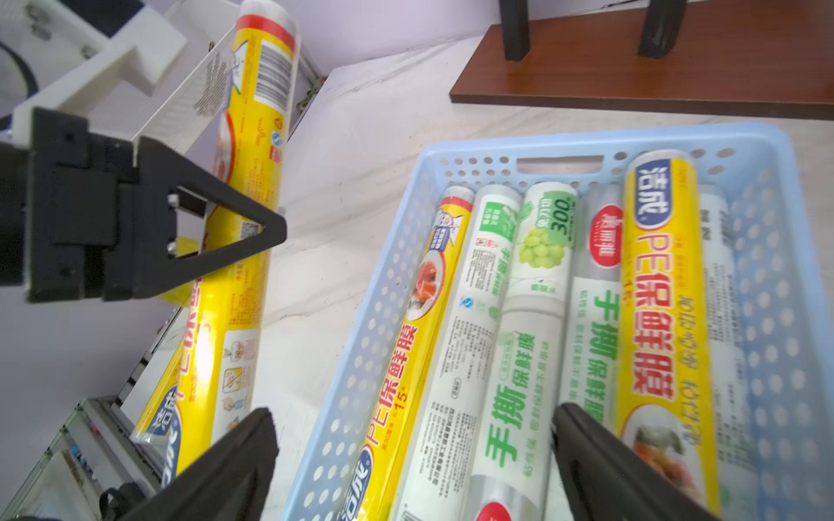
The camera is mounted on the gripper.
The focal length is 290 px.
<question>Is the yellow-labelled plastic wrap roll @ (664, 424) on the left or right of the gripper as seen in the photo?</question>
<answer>right</answer>
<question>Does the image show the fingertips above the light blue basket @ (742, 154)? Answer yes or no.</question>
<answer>no</answer>
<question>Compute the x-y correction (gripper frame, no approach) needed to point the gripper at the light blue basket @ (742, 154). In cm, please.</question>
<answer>right: 22.0 centimeters, up: 5.7 centimeters</answer>
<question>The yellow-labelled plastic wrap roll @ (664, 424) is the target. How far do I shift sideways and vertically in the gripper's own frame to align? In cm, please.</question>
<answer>right: 12.1 centimeters, down: 4.3 centimeters</answer>
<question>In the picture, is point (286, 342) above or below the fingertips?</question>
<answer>above</answer>
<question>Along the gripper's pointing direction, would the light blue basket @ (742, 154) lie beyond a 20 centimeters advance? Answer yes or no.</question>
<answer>no</answer>
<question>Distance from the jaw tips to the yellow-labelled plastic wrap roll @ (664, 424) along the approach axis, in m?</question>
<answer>0.030 meters</answer>
